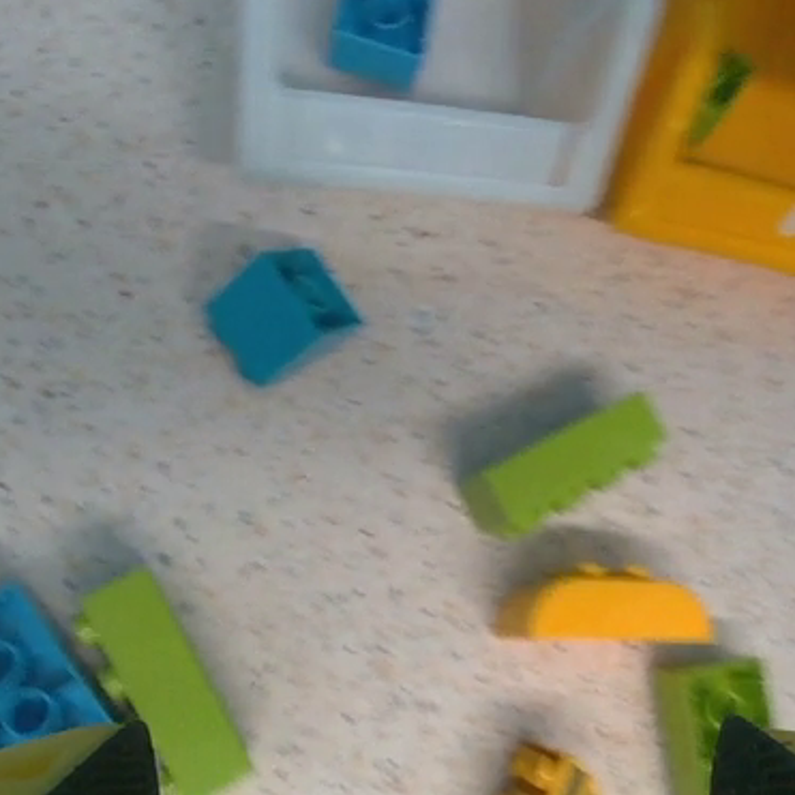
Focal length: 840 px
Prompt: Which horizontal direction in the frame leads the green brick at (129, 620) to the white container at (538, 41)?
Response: Right

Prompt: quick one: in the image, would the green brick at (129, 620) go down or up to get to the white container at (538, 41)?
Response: Up

